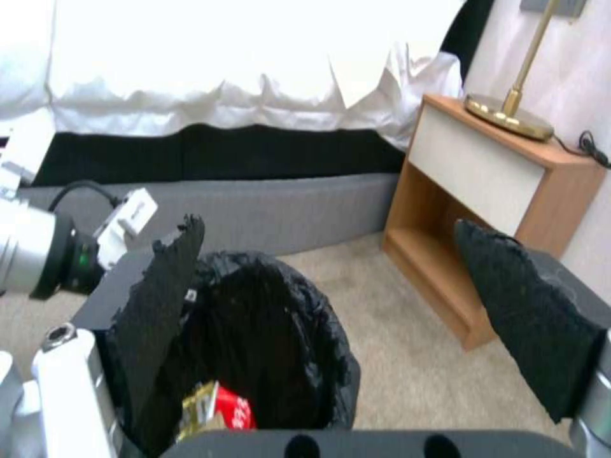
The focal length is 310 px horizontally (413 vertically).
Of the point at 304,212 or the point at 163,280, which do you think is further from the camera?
the point at 304,212

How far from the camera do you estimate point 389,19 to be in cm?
79.1

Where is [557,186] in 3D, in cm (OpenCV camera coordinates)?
(60.0, -7.6, 73.8)

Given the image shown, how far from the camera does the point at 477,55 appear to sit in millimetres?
1154

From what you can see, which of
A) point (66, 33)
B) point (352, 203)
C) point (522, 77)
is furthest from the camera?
point (352, 203)

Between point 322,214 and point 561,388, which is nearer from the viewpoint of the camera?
point 561,388

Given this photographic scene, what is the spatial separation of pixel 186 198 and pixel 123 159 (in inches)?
5.83

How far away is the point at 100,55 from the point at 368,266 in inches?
32.79

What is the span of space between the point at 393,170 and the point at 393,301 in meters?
0.38

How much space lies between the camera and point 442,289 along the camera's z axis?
94.2 cm

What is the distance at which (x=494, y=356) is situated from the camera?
89.0 centimetres

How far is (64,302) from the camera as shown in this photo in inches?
27.29

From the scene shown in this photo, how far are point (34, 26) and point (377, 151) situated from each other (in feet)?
2.88

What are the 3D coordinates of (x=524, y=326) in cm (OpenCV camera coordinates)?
(6.4, 2.1, 9.1)

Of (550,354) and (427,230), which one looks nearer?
(550,354)

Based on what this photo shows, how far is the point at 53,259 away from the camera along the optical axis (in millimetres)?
308

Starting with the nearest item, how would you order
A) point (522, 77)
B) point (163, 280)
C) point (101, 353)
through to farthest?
point (101, 353)
point (163, 280)
point (522, 77)

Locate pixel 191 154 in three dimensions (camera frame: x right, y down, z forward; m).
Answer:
(-0.280, -0.137, 0.761)

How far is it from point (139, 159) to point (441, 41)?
95.7 cm

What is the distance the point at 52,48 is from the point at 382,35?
0.68m

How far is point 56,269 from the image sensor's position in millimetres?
312

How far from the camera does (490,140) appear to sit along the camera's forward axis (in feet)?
2.59

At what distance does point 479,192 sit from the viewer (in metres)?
0.82
